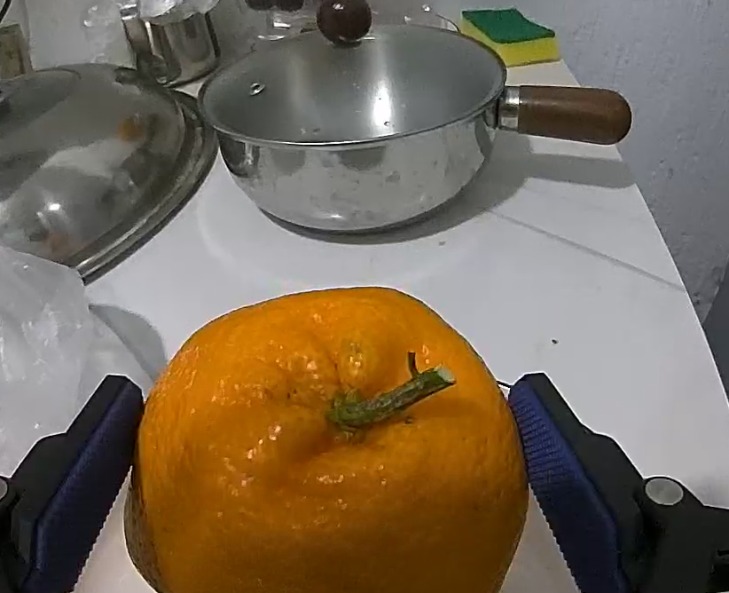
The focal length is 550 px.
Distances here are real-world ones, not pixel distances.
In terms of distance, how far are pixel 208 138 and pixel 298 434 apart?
0.330 m

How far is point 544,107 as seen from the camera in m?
0.253

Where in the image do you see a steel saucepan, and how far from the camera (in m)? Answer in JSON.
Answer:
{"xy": [360, 146], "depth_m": 0.226}

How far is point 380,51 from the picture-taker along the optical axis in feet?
0.922

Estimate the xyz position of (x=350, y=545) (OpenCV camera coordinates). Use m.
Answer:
(-0.002, 0.038, 0.078)

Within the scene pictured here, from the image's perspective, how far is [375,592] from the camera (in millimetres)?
79

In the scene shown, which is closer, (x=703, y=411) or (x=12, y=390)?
(x=12, y=390)

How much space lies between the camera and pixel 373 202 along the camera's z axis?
25.4 centimetres

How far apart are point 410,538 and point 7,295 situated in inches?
7.01

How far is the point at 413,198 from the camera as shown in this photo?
25.5cm

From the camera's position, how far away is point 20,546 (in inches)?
2.45

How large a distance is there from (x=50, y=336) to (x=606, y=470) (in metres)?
0.176

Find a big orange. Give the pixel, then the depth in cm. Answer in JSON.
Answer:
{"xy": [329, 483], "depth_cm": 8.0}

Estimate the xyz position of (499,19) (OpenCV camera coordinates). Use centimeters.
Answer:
(13.2, -25.6, 45.7)

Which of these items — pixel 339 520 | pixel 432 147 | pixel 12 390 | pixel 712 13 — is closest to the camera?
pixel 339 520

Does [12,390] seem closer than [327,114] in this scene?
Yes

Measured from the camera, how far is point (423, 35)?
0.289 meters

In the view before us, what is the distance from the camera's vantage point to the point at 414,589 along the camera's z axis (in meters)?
0.081

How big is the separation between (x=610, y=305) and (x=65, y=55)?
25.33 inches
